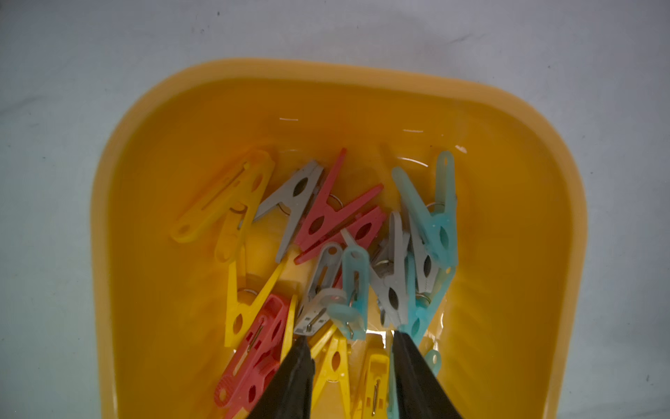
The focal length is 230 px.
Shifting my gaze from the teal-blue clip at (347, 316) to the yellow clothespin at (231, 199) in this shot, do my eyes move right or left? left
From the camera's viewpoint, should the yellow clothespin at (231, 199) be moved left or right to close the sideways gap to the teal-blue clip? right
